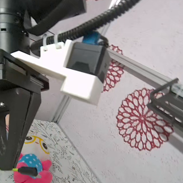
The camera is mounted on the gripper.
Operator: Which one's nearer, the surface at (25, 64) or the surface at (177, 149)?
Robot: the surface at (25, 64)
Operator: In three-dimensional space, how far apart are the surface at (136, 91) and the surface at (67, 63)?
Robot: approximately 25 inches
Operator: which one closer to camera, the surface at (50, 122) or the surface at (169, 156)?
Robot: the surface at (169, 156)
